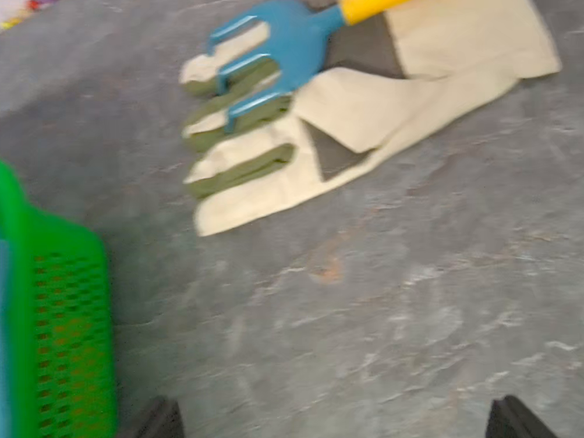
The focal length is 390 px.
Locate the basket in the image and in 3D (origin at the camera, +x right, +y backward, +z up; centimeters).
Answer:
[58,295], at (-14.5, -26.0, -4.4)

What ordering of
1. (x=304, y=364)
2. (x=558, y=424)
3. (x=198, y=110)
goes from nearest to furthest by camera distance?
(x=558, y=424)
(x=304, y=364)
(x=198, y=110)

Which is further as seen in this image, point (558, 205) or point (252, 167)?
point (252, 167)

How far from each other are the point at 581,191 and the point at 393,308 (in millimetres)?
121

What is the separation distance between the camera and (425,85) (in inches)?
9.16

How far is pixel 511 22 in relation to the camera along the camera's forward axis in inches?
8.72

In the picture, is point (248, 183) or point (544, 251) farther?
point (248, 183)

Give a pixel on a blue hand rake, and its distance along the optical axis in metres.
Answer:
(300, 46), 0.265 metres

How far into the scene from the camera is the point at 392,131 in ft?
0.78

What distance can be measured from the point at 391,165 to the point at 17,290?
225mm

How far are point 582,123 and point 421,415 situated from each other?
0.18m

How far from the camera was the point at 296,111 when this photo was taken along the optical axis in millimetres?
264

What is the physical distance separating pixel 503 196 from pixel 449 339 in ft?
0.27

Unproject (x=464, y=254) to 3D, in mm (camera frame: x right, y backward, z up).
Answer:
(101, -221, -19)

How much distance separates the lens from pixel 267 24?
11.15 inches

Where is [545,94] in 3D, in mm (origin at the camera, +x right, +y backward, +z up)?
(148, -215, 68)

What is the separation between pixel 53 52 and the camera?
0.39 metres

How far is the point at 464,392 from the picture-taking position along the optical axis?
212 millimetres

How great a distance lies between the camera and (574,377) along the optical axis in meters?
0.19
